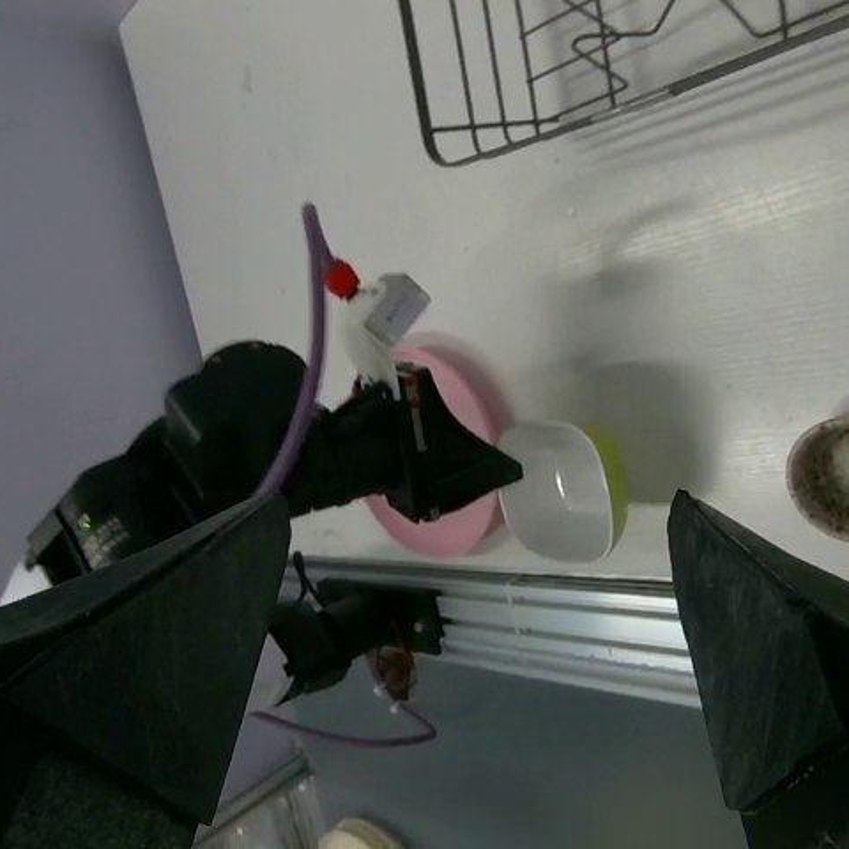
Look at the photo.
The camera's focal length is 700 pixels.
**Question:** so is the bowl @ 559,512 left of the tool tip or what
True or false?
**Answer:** false

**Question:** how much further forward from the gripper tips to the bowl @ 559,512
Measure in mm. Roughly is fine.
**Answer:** 211 millimeters

